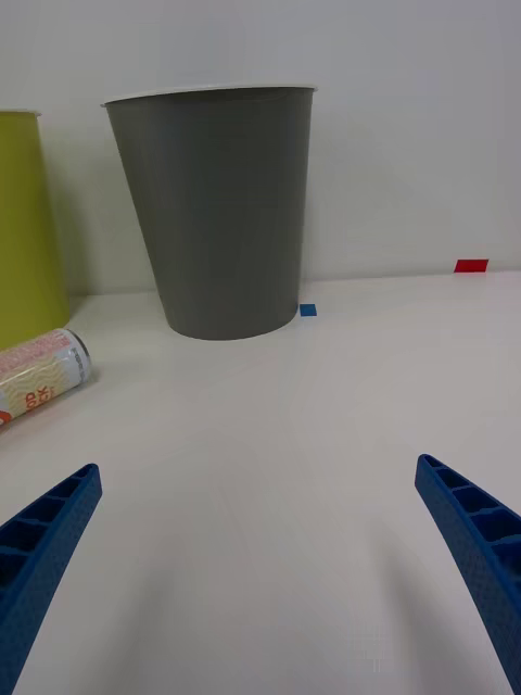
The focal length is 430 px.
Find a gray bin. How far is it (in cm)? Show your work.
Location: (223, 217)
Edges: (209, 88), (216, 340)
Size in pixels = √((216 - 209)² + (340 - 88)²) = 252 px
Real size ≈ 22.8 cm
Distance from the camera = focal length × real size / size in pixels = 430 × 22.8 / 252 = 38.9 cm
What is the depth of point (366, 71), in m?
0.484
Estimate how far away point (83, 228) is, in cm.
56.5
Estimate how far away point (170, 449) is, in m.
0.300
